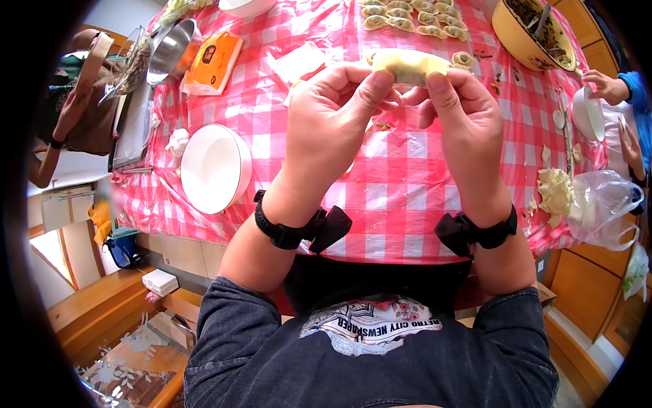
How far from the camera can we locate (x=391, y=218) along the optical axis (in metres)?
0.301

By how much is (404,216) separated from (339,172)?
6.17 inches

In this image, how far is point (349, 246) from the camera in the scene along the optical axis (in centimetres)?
31.2

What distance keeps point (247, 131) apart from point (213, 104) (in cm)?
10.2

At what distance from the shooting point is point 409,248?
12.04 inches

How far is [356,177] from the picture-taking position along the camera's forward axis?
0.292 m

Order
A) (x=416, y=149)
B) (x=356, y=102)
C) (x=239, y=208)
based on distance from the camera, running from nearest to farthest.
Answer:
(x=356, y=102), (x=416, y=149), (x=239, y=208)

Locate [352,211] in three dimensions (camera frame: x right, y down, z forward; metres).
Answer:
(0.007, 0.013, 0.304)

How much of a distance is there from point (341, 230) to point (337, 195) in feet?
0.250

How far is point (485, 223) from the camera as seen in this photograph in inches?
7.81

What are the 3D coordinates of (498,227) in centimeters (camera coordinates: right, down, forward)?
(17.7, 2.9, 19.8)

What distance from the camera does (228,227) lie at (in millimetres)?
324

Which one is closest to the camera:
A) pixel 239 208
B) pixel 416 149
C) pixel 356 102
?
pixel 356 102

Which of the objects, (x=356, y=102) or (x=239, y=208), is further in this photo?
(x=239, y=208)

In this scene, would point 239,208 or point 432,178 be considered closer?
point 432,178

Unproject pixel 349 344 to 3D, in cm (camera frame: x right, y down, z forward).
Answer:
(0.3, 19.1, 23.6)

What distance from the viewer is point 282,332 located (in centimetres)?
24.7

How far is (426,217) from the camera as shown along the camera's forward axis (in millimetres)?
294

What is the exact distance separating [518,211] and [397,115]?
0.272 m

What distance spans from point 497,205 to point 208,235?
45.5 centimetres

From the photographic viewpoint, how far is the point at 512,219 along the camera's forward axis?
0.634ft

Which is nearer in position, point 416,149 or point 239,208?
point 416,149

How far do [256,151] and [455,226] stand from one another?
301 mm
